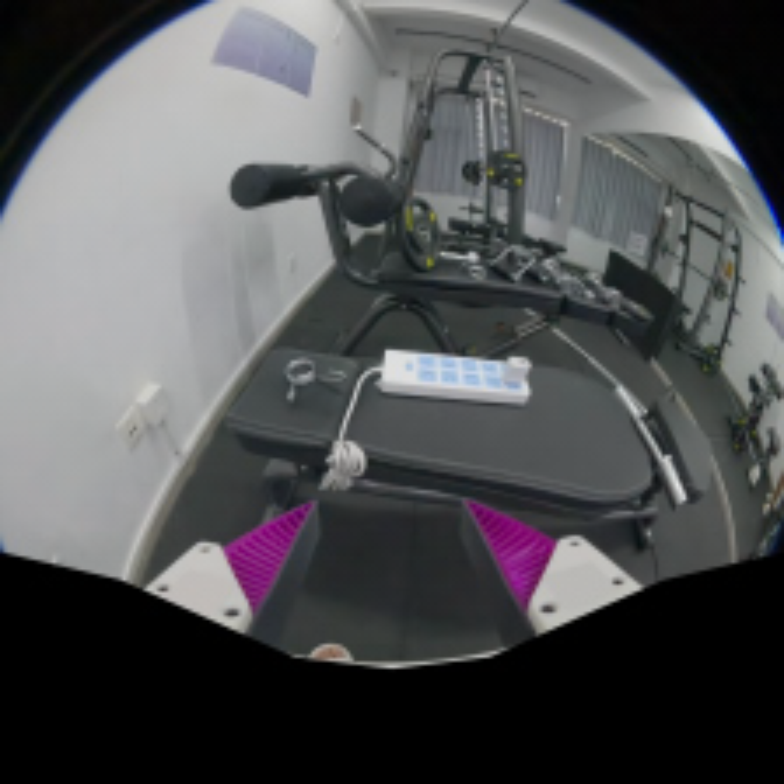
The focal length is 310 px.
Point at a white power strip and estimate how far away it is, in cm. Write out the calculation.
Pixel: (449, 372)
Endpoints: (382, 373), (526, 382)
Span in pixels = √((526 - 382)² + (382 - 373)²) = 144 px
Real span ≈ 28.7 cm
Depth = focal length · real span / span in pixels = 310 · 28.7 / 144 = 61.8 cm
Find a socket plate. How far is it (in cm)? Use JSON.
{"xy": [141, 421], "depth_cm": 63.6}
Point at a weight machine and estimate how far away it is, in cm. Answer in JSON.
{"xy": [509, 169], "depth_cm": 160.3}
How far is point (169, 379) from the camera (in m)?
0.776
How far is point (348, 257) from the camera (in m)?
1.021
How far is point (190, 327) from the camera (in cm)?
85.3
